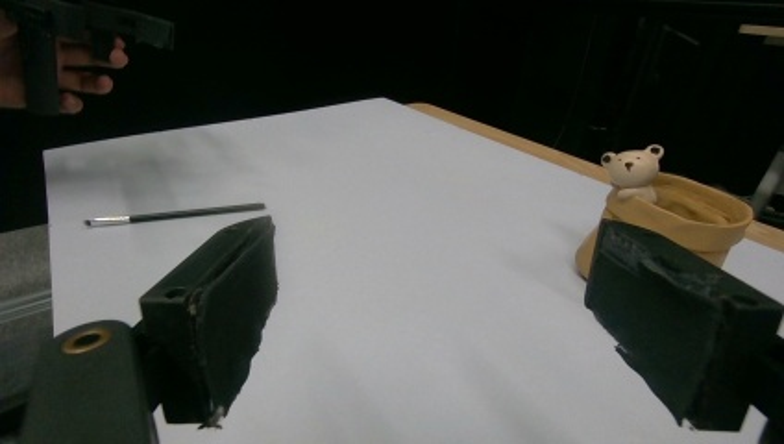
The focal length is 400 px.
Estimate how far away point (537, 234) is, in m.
0.360
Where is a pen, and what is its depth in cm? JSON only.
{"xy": [102, 221], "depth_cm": 35.1}
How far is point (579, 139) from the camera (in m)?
1.643
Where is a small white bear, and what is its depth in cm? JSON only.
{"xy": [629, 165], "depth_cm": 25.3}
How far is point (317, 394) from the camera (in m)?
0.215
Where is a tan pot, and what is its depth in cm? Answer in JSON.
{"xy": [714, 213], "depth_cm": 27.1}
